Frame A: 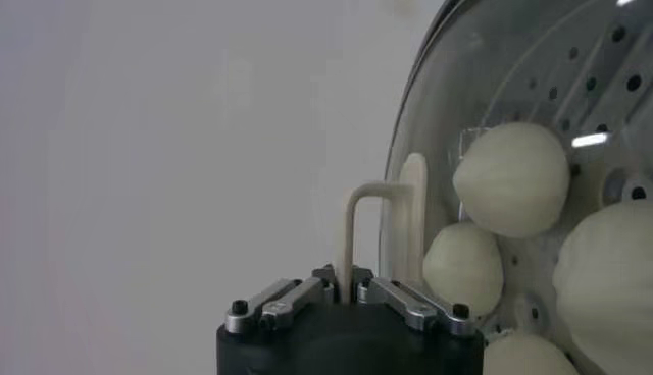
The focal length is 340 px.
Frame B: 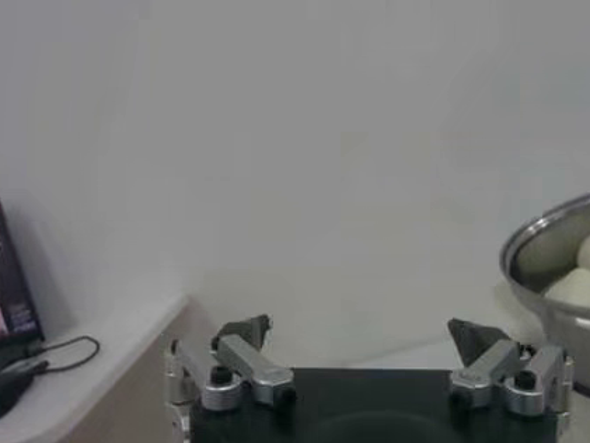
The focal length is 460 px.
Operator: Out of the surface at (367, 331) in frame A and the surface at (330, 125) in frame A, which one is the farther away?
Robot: surface at (330, 125) in frame A
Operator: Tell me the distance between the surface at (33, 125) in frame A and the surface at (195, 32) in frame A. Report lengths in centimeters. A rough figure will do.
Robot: 28
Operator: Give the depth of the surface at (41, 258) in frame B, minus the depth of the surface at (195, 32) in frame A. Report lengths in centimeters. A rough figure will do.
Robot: 34
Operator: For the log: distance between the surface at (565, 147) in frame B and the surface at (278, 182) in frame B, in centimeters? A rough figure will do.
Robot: 43
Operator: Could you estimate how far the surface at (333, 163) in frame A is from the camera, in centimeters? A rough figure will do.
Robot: 51
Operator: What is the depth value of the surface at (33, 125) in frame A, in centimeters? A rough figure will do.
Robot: 49
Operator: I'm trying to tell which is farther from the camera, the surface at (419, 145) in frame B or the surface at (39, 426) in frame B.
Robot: surface at (419, 145) in frame B
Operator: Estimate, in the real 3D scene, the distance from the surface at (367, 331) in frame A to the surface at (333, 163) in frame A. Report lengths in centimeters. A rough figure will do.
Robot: 37
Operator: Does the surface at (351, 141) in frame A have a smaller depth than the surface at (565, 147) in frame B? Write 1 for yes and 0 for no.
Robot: 1
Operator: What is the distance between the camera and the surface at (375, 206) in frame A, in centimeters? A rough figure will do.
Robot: 52
